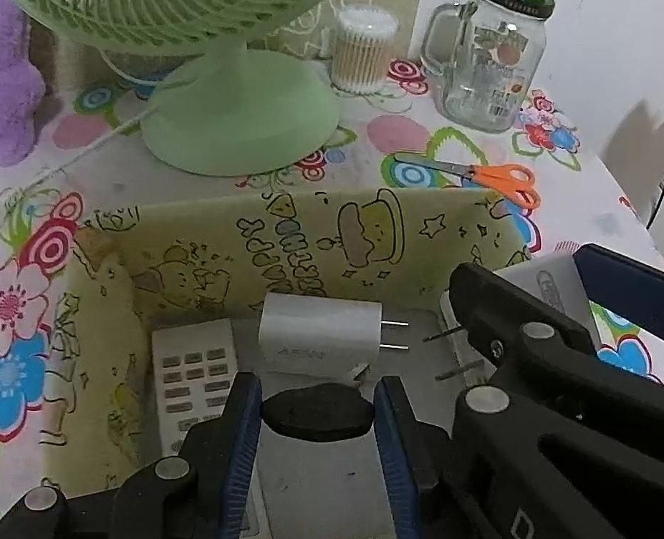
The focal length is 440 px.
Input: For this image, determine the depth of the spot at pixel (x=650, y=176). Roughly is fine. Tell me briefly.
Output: Maybe 779mm.
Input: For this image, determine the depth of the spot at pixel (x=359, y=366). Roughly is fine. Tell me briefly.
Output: Maybe 215mm.
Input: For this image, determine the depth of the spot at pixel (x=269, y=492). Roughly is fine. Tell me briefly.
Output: Maybe 195mm.
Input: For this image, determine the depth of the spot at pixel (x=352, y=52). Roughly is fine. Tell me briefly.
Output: Maybe 366mm.
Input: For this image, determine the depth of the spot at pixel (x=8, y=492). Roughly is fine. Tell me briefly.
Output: Maybe 175mm.
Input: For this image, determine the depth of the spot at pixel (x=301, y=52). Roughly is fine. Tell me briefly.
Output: Maybe 429mm.
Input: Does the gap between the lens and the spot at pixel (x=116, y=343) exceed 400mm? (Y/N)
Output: N
